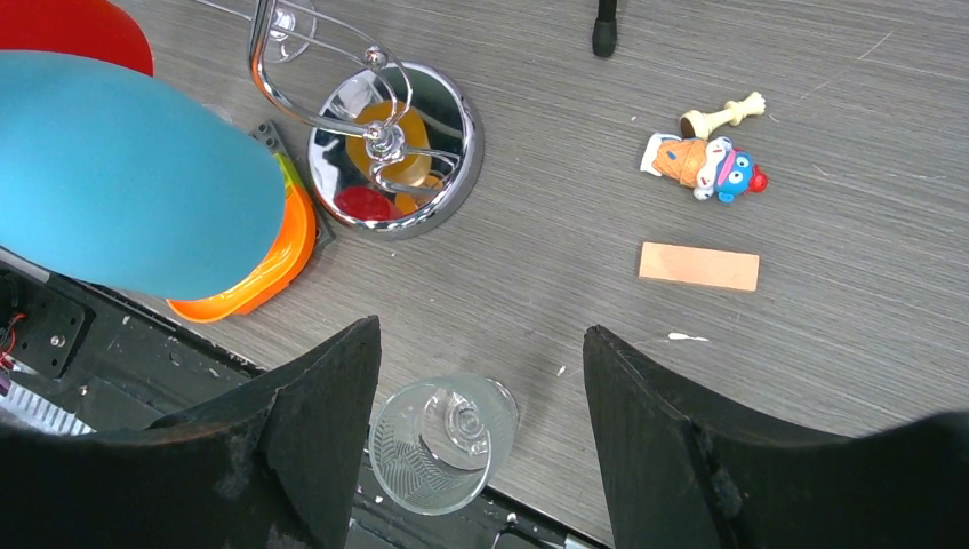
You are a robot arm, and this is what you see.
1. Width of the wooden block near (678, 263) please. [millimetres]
That'd be about 25 mm.
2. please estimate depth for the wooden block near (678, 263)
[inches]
That's 13.2 in.
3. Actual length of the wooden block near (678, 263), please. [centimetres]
Around 7.5 cm long.
